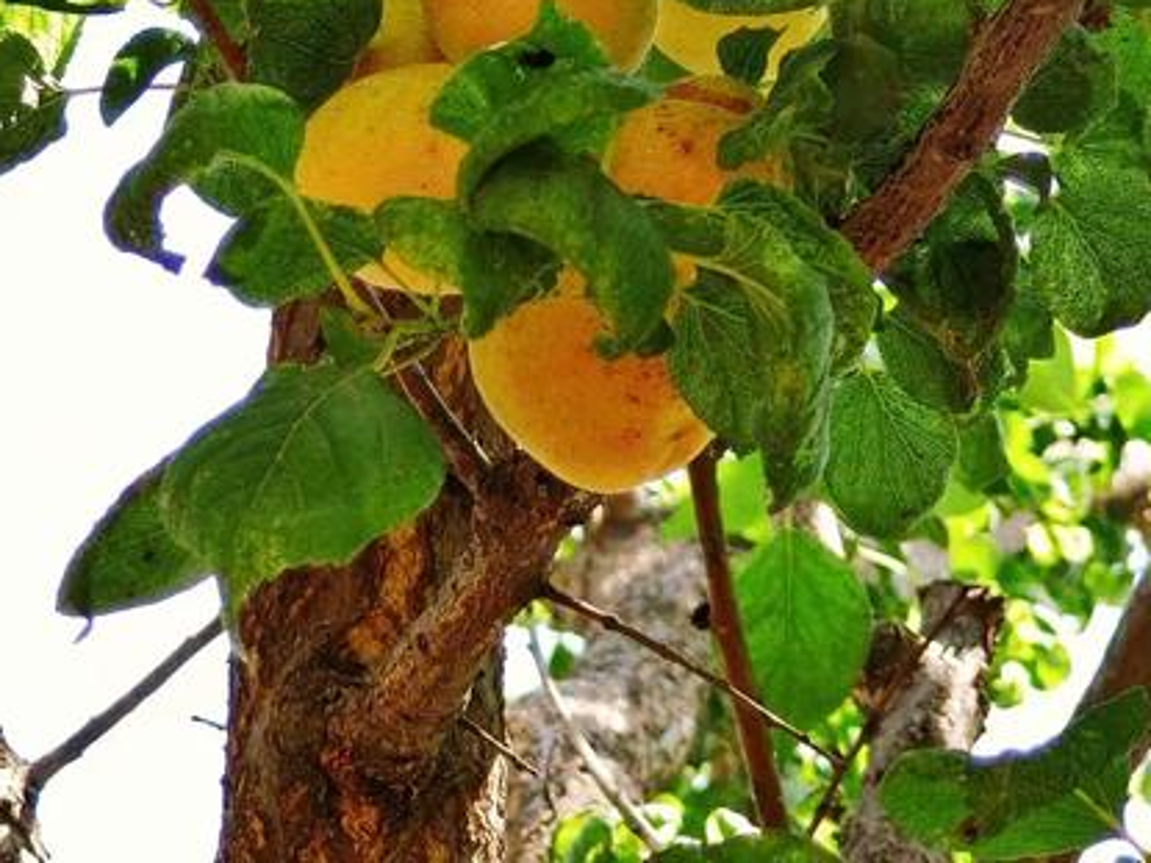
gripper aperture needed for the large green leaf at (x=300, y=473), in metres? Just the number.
0.05

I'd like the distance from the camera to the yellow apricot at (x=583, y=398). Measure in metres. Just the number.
0.64

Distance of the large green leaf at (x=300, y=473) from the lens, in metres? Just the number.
0.60

